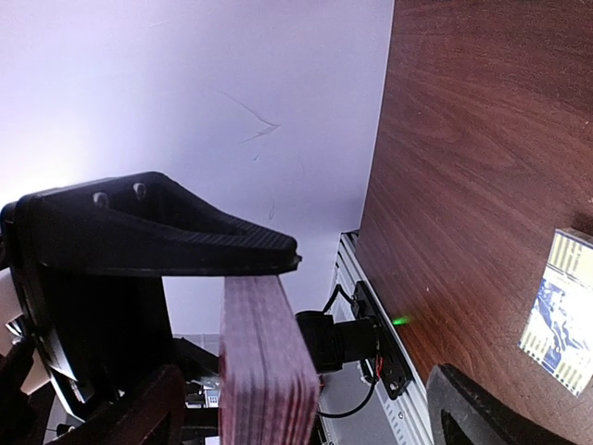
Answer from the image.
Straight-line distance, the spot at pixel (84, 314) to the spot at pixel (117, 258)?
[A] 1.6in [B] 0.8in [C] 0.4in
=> A
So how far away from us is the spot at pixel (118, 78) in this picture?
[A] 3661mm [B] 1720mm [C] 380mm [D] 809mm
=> C
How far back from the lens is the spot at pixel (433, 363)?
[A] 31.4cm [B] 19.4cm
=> A
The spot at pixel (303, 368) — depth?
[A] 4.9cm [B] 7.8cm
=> A
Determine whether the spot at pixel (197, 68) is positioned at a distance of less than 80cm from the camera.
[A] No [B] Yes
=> B
